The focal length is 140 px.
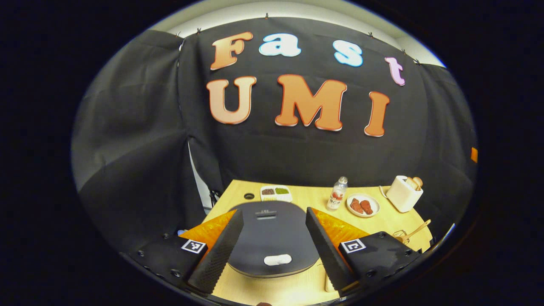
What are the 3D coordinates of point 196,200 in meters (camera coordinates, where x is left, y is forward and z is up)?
(0.607, 0.889, -0.412)

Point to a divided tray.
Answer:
[276,194]

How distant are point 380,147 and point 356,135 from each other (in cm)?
20.7

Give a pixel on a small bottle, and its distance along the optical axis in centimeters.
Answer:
(337, 194), 46.4 centimeters

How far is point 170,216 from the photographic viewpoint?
619 millimetres

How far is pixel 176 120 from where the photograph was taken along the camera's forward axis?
24.65 inches

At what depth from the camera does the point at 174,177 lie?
26.25 inches

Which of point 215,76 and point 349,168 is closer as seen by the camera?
point 215,76

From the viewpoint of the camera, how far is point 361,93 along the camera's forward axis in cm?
51.2

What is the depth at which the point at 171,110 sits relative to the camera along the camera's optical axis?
580 millimetres

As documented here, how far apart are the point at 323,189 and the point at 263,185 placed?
0.336 m

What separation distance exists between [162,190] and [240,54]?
92.8 centimetres

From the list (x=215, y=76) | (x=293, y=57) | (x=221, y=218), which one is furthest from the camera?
(x=215, y=76)

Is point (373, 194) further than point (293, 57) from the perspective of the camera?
Yes

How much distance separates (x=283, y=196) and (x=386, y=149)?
68.9 centimetres

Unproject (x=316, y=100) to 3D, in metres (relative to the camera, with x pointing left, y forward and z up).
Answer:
(-0.198, 0.558, 0.279)

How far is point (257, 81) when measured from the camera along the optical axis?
21.45 inches

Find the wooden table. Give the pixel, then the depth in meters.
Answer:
(306, 199), 0.607 meters

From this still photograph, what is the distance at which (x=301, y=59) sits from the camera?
0.481 meters

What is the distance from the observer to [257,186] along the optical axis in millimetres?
725

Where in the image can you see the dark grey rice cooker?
[272,238]
